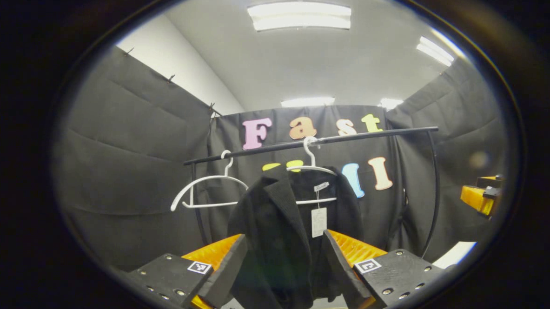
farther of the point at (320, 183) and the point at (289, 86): the point at (289, 86)
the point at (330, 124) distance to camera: 123.8 cm
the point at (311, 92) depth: 274.2 cm
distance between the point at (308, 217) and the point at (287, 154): 84.3 cm
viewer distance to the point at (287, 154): 118.8 cm
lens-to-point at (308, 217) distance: 36.9 cm
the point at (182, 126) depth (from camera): 107.7 cm
